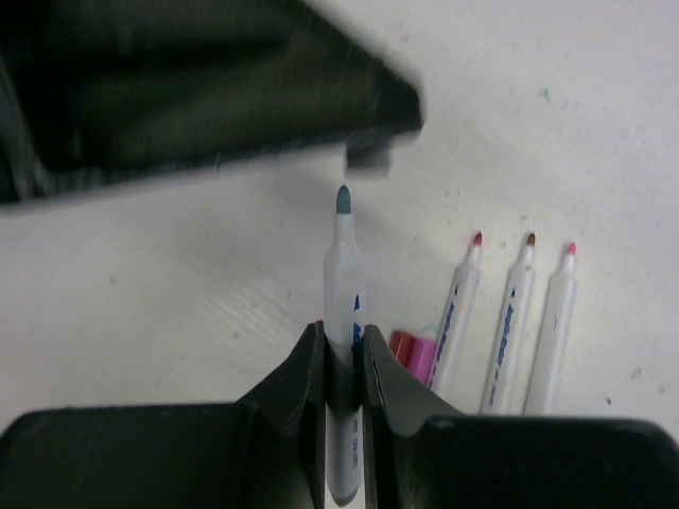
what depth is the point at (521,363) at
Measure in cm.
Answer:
Around 22.4 centimetres.
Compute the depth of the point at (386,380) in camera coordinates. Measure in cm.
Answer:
Around 9.9 centimetres.
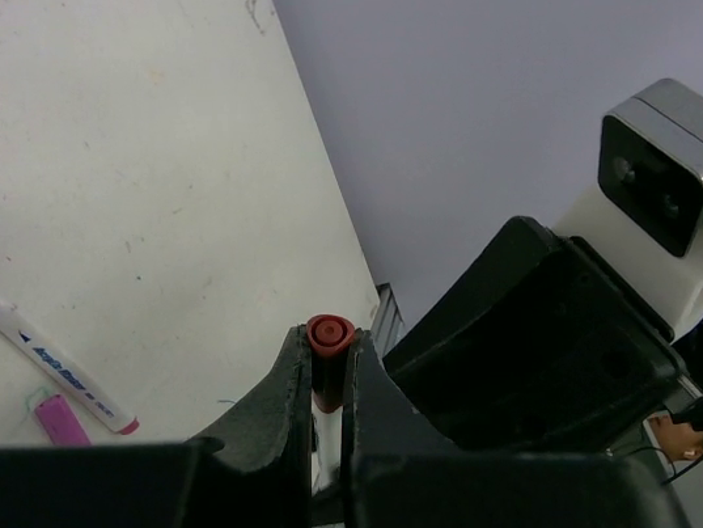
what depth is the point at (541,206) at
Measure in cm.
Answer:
Around 76.0 centimetres.
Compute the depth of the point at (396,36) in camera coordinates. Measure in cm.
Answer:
Around 71.0 centimetres.
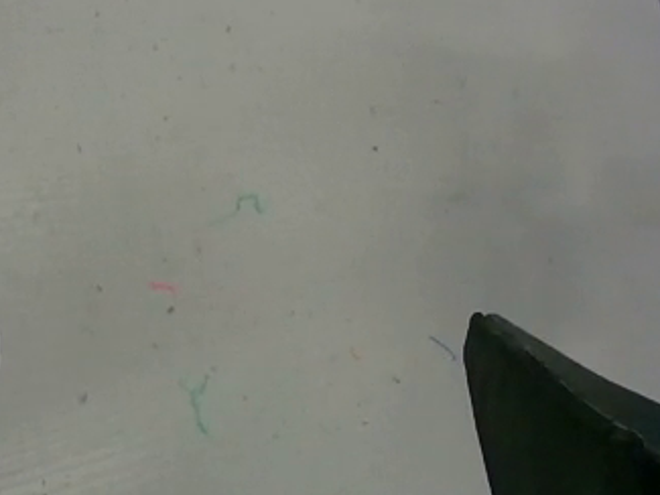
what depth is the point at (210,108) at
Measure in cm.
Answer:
Around 34.5 centimetres.
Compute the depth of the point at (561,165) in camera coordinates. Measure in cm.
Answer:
Around 57.0 centimetres.
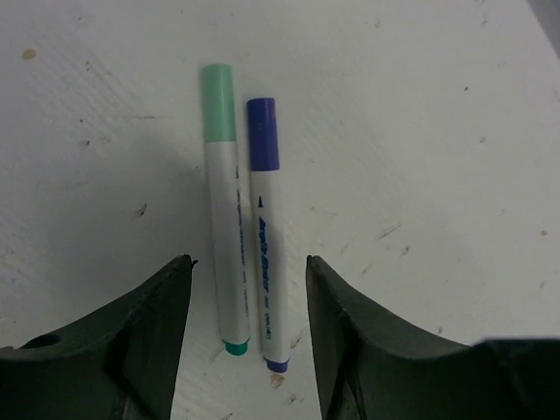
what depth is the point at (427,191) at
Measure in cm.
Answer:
Around 20.0 centimetres.
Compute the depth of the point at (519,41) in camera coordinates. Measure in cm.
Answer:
Around 21.0 centimetres.
